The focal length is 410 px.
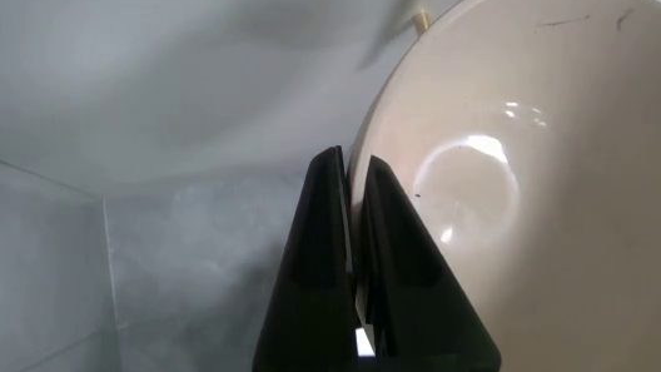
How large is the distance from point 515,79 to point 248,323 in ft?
2.35

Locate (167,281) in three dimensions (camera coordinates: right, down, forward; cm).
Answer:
(-30.2, 17.6, 74.5)

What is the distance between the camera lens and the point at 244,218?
78.4cm

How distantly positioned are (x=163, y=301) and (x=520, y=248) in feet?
2.33

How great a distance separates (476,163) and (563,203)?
4.2 centimetres

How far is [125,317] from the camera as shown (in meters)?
0.72

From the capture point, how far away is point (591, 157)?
16.9 centimetres

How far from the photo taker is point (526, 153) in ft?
0.57

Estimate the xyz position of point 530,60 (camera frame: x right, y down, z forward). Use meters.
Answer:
(0.074, -0.047, 0.153)

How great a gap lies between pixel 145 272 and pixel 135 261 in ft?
0.09

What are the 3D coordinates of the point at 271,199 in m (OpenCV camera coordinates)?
(-0.116, 0.027, 0.798)

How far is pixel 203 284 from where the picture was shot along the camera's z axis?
29.81 inches

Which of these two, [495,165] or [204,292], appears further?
[204,292]

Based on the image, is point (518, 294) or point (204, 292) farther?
point (204, 292)

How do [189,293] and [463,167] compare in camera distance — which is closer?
[463,167]

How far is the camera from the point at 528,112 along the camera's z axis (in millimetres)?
168

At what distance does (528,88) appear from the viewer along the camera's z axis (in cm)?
16.2

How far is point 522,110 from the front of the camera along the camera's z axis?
0.17m

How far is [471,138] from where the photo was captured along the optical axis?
17.1cm

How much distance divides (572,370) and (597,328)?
20 millimetres
